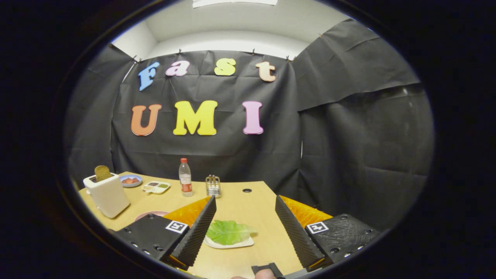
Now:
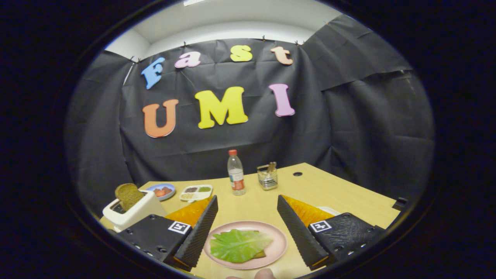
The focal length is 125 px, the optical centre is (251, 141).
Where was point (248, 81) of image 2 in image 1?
[224, 96]
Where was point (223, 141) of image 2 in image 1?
[191, 149]
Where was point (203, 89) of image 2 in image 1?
[182, 99]
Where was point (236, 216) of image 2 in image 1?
[169, 211]
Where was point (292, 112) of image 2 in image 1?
[260, 131]
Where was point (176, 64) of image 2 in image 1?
[166, 71]
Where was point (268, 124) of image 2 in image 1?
[234, 140]
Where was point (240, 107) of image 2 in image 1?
[211, 121]
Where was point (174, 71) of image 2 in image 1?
[164, 78]
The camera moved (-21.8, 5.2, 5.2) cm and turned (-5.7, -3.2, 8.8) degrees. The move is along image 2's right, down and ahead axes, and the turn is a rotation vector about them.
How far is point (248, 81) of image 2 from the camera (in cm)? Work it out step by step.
In image 1: (224, 96)
Lens distortion: too large to triangulate
Depth ~ 89.2 cm
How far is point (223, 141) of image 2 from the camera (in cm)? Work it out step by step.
In image 1: (191, 149)
Lens distortion: too large to triangulate
Depth ~ 88.3 cm
